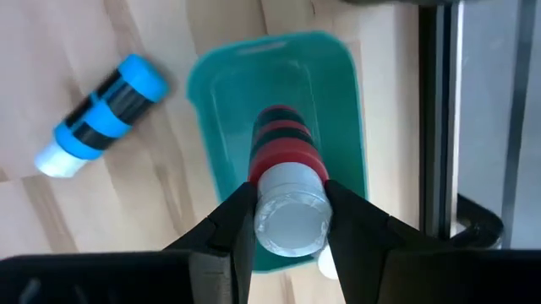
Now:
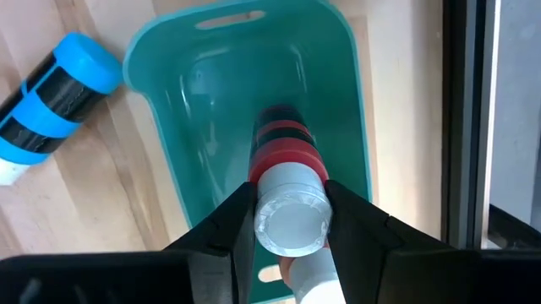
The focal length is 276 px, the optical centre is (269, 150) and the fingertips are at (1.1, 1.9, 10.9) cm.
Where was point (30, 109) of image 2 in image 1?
[99, 114]
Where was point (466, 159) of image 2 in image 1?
[438, 154]
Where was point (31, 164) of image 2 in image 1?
[90, 159]
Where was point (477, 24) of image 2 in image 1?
[444, 49]
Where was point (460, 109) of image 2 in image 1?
[432, 113]
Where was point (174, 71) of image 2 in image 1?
[210, 84]
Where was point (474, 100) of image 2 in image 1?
[443, 106]
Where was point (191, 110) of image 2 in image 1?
[218, 113]
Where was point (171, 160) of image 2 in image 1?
[209, 153]
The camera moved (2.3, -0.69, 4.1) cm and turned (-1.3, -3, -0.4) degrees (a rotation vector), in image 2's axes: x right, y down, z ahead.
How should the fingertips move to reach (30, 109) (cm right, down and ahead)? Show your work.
Same point in image 1: (99, 114)
Lens distortion: small
With the camera's turn undone = (99, 114) rotated by (1.3, 3, 0.4) degrees = (118, 108)
Disparity in x = 118 - 30 = 88 px
Pixels from centre = 118 - 269 = -151 px
Depth = (focal length * move right - pixels from centre * move ahead) / disparity = (276 * 2.3 - (-151) * 4.1) / 88 = (634.8 - (-619.1)) / 88 = 1253.9 / 88 = 14.2 cm
Right of the camera = (x - centre x) * depth / focal length = (30 - 269) * 14.2 / 276 = -12.3 cm
Down from the camera = (y - centre y) * depth / focal length = (109 - 150) * 14.2 / 276 = -2.1 cm
Offset = (right, down, depth) - fingertips = (-12.3, -2.1, 14.2) - (1.1, 1.9, 10.9) = (-13.4, -4.0, 3.3) cm
Would closing now pinch that exact spot? no
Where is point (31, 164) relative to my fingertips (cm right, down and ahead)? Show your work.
Same point in image 1: (90, 159)
Lens distortion: small
With the camera's turn undone = (90, 159) rotated by (1.3, 3, 0.4) degrees = (110, 151)
Disparity in x = 110 - 31 = 79 px
Pixels from centre = 110 - 269 = -159 px
Depth = (focal length * move right - pixels from centre * move ahead) / disparity = (276 * 2.3 - (-159) * 4.1) / 79 = (634.8 - (-651.9)) / 79 = 1286.7 / 79 = 16.3 cm
Right of the camera = (x - centre x) * depth / focal length = (31 - 269) * 16.3 / 276 = -14.1 cm
Down from the camera = (y - centre y) * depth / focal length = (164 - 150) * 16.3 / 276 = 0.8 cm
Offset = (right, down, depth) - fingertips = (-14.1, 0.8, 16.3) - (1.1, 1.9, 10.9) = (-15.2, -1.1, 5.4) cm
Would closing now pinch that exact spot? no
